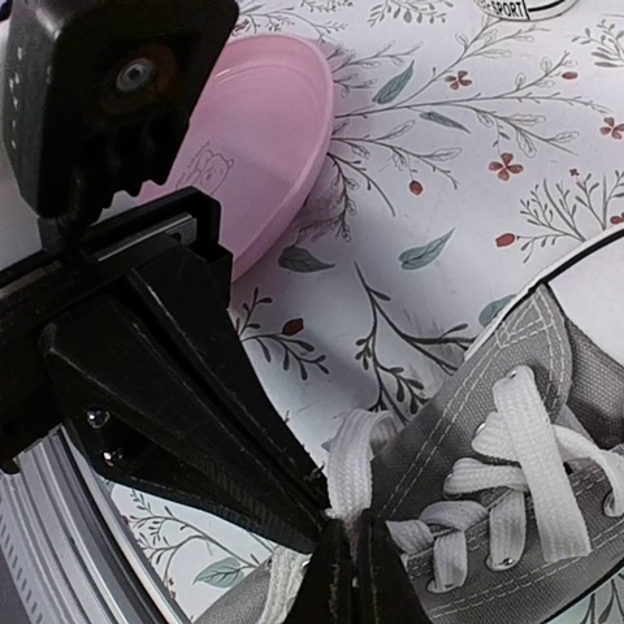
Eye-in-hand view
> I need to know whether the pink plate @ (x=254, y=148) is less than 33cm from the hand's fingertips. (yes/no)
Yes.
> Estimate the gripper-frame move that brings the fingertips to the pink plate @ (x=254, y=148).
Left by 5.6cm, up by 6.8cm and forward by 19.8cm.
